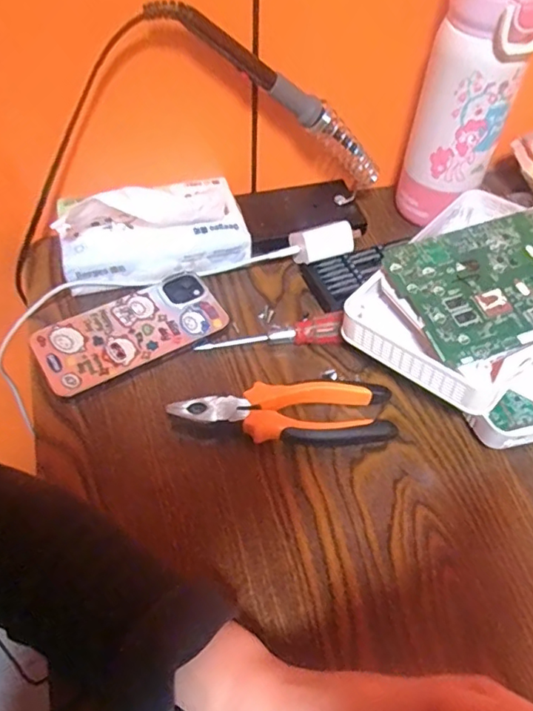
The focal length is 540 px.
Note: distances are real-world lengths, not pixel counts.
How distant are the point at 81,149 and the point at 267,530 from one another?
336mm

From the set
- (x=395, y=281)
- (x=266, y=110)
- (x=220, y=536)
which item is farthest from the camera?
(x=266, y=110)

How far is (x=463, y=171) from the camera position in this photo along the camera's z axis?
0.472 meters

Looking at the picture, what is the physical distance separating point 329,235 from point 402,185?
10.6 cm

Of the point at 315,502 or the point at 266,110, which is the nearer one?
the point at 315,502

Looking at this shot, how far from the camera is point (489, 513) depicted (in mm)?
350

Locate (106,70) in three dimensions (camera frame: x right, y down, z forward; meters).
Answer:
(-0.113, -0.199, 0.409)

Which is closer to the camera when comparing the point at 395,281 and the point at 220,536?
the point at 220,536

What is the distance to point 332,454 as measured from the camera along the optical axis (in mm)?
375

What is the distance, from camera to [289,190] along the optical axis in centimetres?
53.8

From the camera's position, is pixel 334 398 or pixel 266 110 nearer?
pixel 334 398

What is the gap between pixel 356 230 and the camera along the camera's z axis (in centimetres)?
47.5

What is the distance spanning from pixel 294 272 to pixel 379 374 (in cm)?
12.7

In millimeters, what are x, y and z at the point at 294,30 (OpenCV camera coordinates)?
(23, -255, 459)

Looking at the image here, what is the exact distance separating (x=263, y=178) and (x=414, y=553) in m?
0.362

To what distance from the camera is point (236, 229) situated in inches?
18.09

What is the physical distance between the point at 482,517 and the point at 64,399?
306 millimetres

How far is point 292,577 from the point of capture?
32.1cm

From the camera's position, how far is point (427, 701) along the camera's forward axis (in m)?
0.181

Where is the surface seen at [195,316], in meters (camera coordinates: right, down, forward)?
(-0.057, -0.029, 0.441)

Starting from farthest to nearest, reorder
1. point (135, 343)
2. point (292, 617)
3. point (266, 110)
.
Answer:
point (266, 110)
point (135, 343)
point (292, 617)

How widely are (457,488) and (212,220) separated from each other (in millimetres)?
283

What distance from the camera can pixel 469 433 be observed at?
386 mm
